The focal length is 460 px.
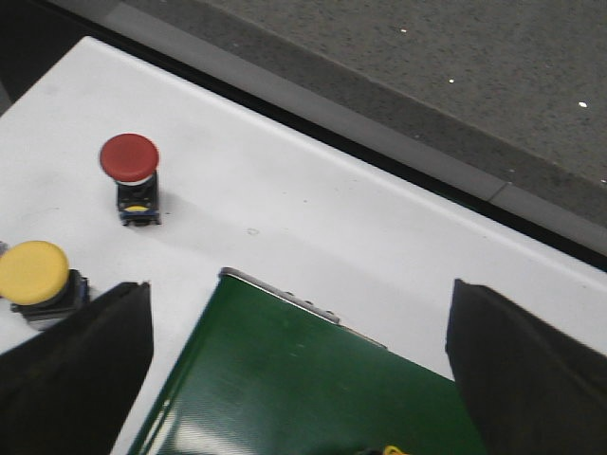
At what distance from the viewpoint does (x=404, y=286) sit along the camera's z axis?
0.38m

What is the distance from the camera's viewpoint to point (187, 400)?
25.1 centimetres

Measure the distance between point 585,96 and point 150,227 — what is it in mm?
374

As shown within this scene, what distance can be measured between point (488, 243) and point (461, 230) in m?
0.03

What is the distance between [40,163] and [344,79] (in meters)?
0.25

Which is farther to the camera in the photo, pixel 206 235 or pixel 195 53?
pixel 195 53

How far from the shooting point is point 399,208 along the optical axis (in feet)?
1.37

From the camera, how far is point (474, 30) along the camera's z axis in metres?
0.41

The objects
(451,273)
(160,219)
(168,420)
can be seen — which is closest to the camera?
(168,420)

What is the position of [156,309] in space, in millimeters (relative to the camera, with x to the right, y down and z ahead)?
(-106, 74, 335)

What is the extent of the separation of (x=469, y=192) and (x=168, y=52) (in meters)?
0.31

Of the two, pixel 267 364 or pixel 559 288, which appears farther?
pixel 559 288

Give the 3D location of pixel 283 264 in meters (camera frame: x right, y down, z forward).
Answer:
(-0.017, 0.046, 0.369)

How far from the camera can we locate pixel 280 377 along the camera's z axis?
265 mm

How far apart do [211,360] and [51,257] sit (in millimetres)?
108

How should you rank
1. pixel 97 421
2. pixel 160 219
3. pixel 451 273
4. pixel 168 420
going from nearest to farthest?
pixel 97 421, pixel 168 420, pixel 160 219, pixel 451 273

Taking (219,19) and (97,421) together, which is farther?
(219,19)

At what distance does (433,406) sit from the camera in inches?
10.74

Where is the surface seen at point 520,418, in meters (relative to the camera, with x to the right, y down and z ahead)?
(0.036, 0.036, 0.079)

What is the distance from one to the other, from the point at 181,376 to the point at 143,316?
0.580ft

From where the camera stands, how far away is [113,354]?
0.280 ft

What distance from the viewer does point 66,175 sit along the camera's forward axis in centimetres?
37.3

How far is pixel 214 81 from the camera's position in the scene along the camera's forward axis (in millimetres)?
449
